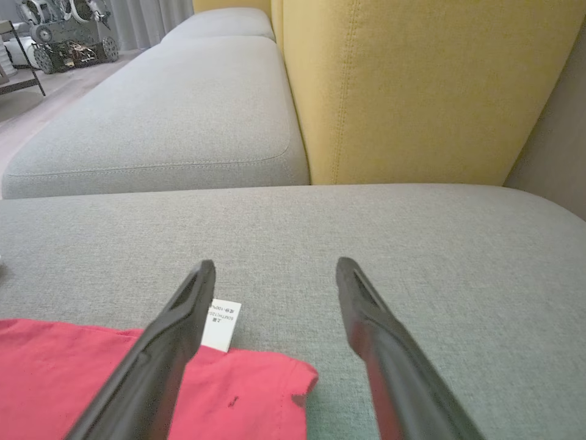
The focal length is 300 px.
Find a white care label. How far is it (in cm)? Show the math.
Position in the image: (223, 312)
Endpoints: (213, 347), (226, 300)
Apparent size = √((226 - 213)² + (347 - 300)²) = 49 px
True size ≈ 3.0 cm
Depth = focal length × true size / apparent size = 300 × 3.0 / 49 = 18.4 cm
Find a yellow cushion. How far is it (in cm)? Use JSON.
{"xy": [423, 75], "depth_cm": 35.3}
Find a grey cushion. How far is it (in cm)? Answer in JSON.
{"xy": [527, 304], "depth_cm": 22.1}
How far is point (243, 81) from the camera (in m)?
0.733
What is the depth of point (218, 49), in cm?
100.6
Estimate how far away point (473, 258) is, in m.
0.257
